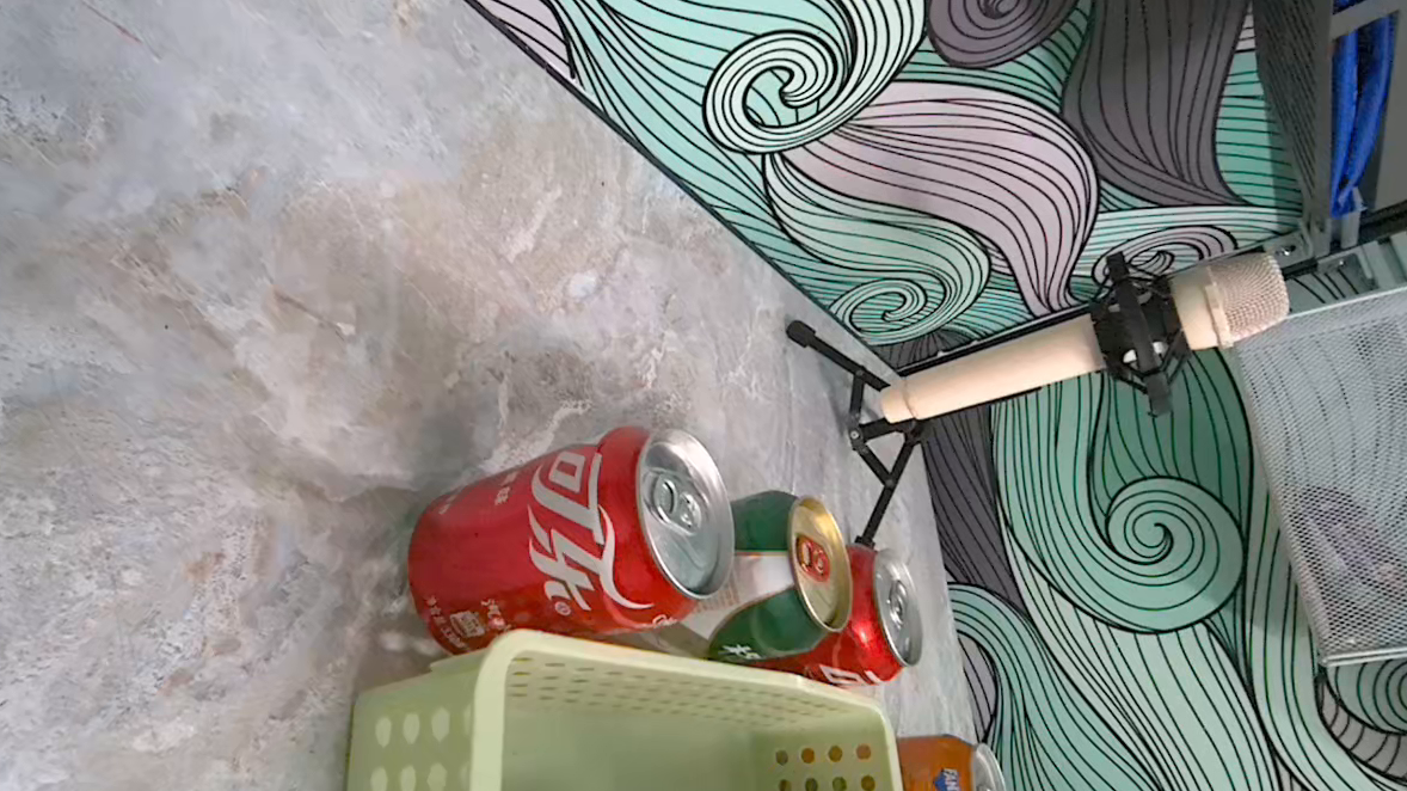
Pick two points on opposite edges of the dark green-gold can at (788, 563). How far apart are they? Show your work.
Real size: about 7.1 cm
Edges: (746, 662), (816, 500)
Size in the image = sqrt((816 - 746)^2 + (662 - 500)^2) = 176 px
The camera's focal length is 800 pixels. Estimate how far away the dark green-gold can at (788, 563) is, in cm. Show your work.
Distance from the camera = focal length * real size / size in the image = 800 * 7.1 / 176 = 32.3 cm
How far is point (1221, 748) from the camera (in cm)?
72.4
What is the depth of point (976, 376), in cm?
55.9
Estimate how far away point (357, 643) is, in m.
0.29
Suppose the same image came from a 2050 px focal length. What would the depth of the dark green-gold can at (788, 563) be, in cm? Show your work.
Distance from the camera = focal length * real size / size in the image = 2050 * 7.1 / 176 = 82.7 cm
